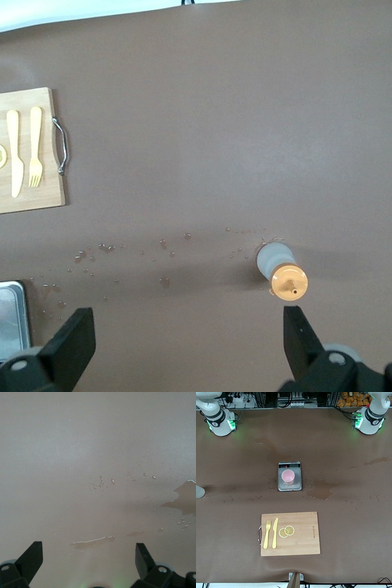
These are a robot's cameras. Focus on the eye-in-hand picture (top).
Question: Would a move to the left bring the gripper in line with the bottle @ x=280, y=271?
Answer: Nope

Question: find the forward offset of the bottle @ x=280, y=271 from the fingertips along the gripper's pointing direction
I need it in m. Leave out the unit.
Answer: 0.293

